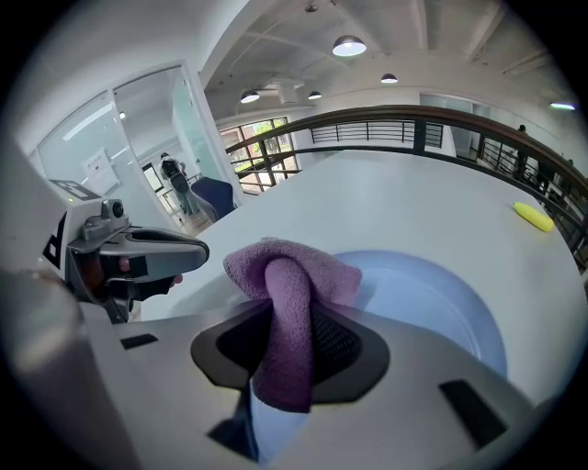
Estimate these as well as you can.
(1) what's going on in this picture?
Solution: A gripper holds a purple cloth above a light blue plate on a white table, with another gripper device at the left and a railed indoor space behind.
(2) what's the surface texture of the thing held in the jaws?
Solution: It looks soft and fuzzy, like terry or microfiber.
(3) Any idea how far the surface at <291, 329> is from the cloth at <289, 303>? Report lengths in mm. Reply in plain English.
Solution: A straight line from the surface at <291, 329> to the cloth at <289, 303> would be 17mm long.
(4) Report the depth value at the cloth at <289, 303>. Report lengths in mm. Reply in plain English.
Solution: In this image, the depth of the cloth at <289, 303> is roughly 89mm.
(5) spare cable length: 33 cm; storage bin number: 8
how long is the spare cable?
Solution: 33 cm
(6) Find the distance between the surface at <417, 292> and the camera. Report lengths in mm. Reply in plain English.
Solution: The surface at <417, 292> is at a depth of 108mm.
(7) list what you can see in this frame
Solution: A purple cloth, a light blue round plate, a yellow object, a white table, a second gripper device, a railing, ceiling lamps and a person in the background.
